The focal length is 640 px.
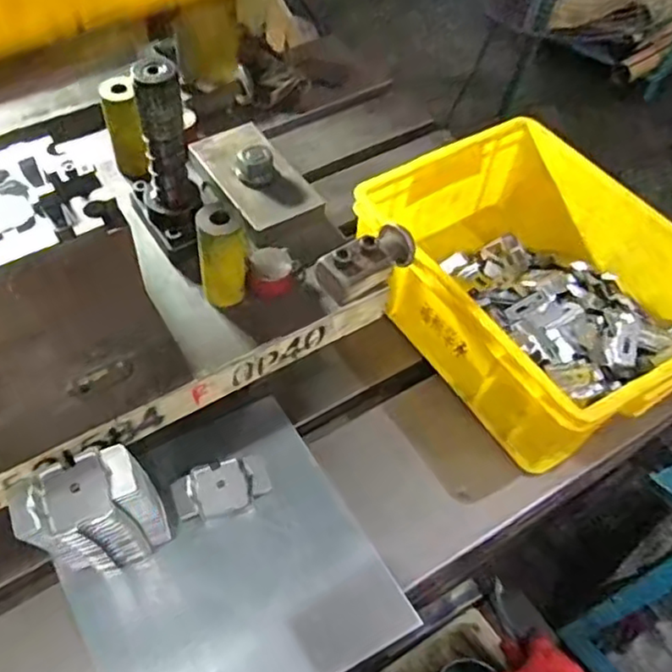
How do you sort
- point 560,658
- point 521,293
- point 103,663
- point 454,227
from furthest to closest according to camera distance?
point 454,227
point 521,293
point 560,658
point 103,663

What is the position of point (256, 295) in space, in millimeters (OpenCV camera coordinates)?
(-75, -37, 588)

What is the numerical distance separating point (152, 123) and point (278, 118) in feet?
1.627

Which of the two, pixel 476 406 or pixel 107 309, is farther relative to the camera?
pixel 476 406

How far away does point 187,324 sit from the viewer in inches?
23.40

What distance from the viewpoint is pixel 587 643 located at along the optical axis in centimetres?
145.1

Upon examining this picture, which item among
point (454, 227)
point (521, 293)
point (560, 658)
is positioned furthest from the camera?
point (454, 227)

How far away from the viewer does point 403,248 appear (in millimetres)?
630

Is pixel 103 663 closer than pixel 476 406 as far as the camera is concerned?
Yes

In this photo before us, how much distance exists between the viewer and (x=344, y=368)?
2.365 feet

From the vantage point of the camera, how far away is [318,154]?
3.305 feet

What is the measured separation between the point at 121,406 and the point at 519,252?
1.706 feet

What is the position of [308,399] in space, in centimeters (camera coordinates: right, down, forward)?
(-3.3, 7.0, 70.5)

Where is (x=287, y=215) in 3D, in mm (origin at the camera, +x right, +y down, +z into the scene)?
(-51, -121, 644)

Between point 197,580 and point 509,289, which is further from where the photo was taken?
point 509,289

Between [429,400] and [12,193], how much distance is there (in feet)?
1.520

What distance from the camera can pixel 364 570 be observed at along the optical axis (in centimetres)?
59.2

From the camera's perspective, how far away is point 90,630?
1.733 feet

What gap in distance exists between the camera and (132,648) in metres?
0.523

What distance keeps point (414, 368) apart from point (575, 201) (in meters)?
0.280

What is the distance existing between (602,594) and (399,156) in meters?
1.059

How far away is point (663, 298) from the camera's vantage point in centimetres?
75.5

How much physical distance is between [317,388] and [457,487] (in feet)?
0.583
